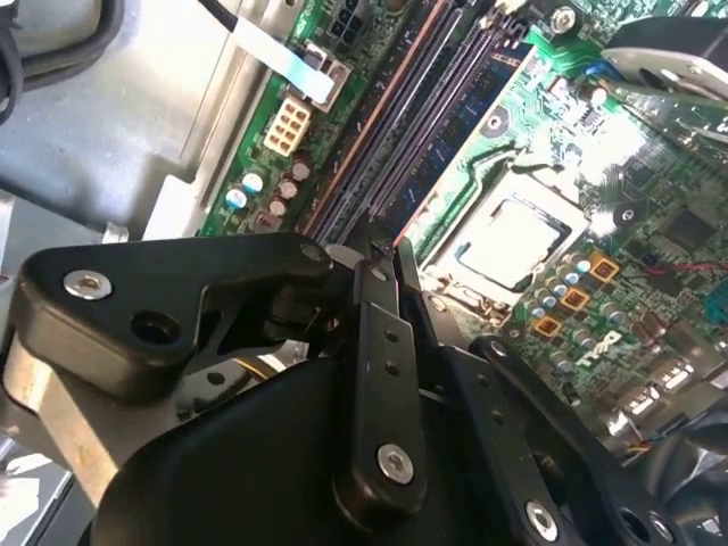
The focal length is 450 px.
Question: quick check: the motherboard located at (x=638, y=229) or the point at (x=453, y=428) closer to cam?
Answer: The point at (x=453, y=428).

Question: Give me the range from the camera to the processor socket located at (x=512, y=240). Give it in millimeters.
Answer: 194 millimeters.

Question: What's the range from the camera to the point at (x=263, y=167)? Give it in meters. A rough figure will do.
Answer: 0.18 meters.

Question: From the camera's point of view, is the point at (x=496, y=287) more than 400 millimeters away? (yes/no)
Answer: No.

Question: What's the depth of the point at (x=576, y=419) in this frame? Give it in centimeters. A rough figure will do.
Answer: 10 centimeters.

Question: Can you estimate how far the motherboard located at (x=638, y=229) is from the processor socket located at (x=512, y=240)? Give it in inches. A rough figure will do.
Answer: 2 inches.

